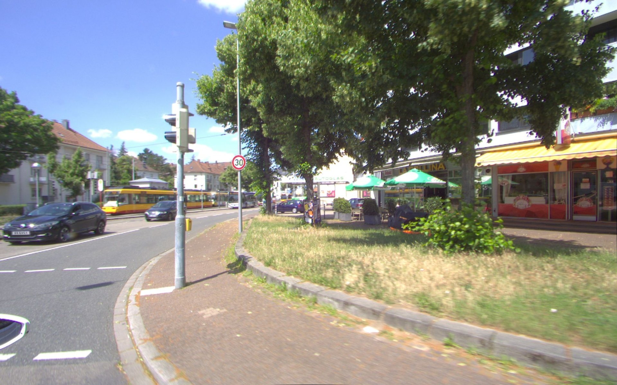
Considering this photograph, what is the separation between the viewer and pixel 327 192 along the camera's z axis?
68.9m

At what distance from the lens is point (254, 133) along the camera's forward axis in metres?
21.6

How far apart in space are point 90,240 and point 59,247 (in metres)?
1.56

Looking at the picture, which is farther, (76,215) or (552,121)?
(76,215)

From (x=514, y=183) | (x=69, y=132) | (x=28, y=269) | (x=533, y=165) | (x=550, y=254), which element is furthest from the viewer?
(x=69, y=132)

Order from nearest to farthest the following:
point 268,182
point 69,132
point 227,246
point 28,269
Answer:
1. point 28,269
2. point 227,246
3. point 268,182
4. point 69,132

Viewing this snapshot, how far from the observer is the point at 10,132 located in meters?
26.9

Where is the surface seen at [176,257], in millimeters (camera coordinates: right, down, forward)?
(-3321, 1438, 7927)

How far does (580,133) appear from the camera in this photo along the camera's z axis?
12570 millimetres

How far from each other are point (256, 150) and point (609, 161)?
1785 centimetres

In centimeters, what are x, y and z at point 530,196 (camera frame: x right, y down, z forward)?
(1064, -8, 1514)

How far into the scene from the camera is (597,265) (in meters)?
5.35

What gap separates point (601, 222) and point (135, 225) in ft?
76.0

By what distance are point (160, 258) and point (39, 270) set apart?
7.80 ft

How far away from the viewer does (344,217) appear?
19.8m

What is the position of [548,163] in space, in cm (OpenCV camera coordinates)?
(1083, -152, 1425)

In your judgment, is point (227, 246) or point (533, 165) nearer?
point (227, 246)

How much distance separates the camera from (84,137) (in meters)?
54.9

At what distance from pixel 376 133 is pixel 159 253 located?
269 inches

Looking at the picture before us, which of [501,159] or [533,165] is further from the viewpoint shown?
[533,165]

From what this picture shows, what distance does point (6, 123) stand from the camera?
2588cm

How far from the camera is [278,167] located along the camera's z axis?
73.0 ft

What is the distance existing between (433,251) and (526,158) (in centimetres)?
918
